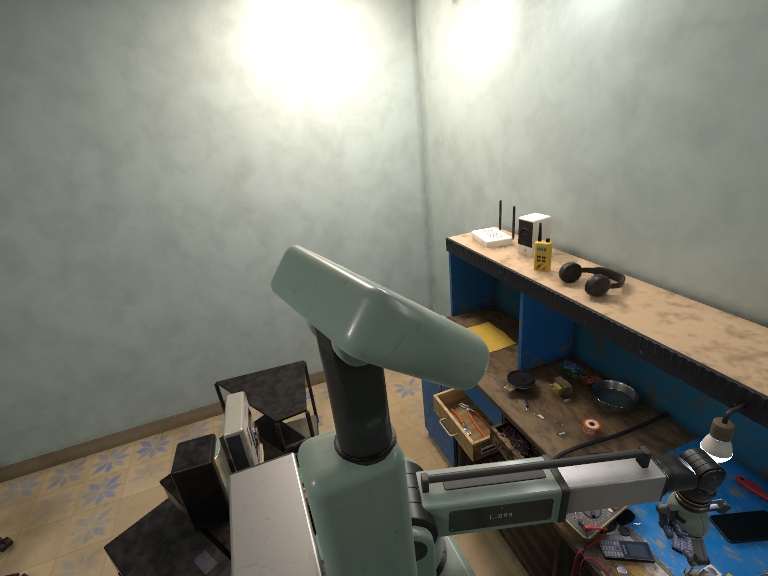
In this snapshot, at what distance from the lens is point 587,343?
166.4 cm

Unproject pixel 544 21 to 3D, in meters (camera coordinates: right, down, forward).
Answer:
(0.597, -0.992, 1.510)

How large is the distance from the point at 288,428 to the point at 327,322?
2199 millimetres

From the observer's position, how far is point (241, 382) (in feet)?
7.559

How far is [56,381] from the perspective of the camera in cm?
236.9

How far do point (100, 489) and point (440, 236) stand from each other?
253.9 centimetres

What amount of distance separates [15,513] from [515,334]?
286.4 cm

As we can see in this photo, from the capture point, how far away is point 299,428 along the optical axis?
2520 mm

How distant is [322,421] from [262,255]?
113.7cm

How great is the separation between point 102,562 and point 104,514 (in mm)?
304

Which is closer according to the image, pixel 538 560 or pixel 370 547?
pixel 370 547

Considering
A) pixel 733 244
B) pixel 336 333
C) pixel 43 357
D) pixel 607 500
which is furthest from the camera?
pixel 43 357

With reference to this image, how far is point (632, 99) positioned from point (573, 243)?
55.2 cm

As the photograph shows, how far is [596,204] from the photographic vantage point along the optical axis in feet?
4.876

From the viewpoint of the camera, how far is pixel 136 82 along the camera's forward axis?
2014 millimetres

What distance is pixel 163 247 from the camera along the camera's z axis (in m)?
2.321

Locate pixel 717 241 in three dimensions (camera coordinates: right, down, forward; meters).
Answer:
(0.931, -0.130, 1.133)

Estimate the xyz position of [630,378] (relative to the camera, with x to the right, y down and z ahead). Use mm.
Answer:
(912, 335, 1501)

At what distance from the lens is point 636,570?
97.1 centimetres

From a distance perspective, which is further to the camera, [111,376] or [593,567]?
[111,376]

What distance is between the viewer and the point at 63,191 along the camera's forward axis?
6.771 ft

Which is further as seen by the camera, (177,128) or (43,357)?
(43,357)

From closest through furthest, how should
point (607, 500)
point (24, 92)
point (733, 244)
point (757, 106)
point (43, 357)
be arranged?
point (607, 500)
point (757, 106)
point (733, 244)
point (24, 92)
point (43, 357)
